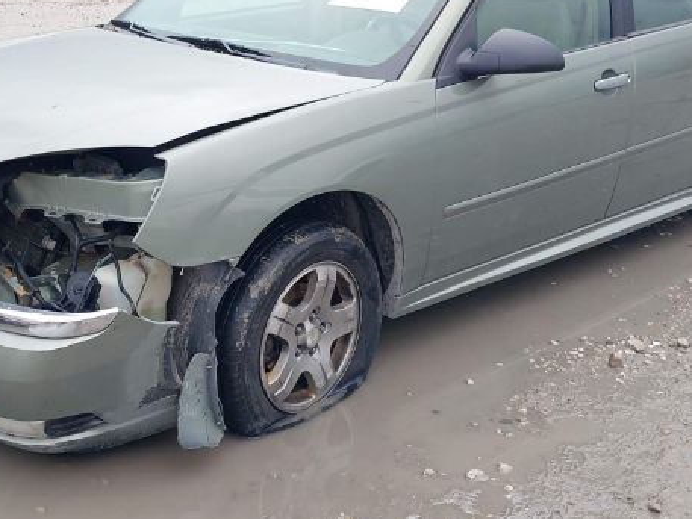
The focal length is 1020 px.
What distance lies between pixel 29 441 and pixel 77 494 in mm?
282

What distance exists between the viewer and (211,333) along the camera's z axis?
315 centimetres

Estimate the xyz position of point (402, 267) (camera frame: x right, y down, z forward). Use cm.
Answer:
(20, 3, 380)

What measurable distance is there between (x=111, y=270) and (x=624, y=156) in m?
2.59

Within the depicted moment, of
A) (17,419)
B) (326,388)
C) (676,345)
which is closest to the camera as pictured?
(17,419)

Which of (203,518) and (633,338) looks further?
(633,338)

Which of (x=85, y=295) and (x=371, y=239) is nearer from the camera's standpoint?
(x=85, y=295)

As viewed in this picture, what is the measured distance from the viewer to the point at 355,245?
352cm

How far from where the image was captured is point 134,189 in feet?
9.62

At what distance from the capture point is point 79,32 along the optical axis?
4420 mm

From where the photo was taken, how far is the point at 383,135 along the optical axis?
3.52 meters

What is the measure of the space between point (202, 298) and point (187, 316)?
72mm

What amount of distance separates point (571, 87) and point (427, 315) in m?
1.16

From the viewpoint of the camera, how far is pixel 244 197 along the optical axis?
3.10m

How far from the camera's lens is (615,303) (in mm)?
4808

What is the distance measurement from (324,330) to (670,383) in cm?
145

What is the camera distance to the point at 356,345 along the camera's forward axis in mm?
3730

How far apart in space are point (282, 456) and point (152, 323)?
75 centimetres

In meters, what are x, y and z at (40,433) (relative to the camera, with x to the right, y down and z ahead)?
(-0.90, 0.51, 2.98)

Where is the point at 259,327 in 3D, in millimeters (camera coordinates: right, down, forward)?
(-277, 217, 3271)

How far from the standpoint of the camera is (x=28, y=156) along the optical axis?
9.59ft

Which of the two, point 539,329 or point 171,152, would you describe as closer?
point 171,152

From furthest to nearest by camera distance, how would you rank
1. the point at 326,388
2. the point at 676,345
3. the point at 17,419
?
the point at 676,345 > the point at 326,388 > the point at 17,419
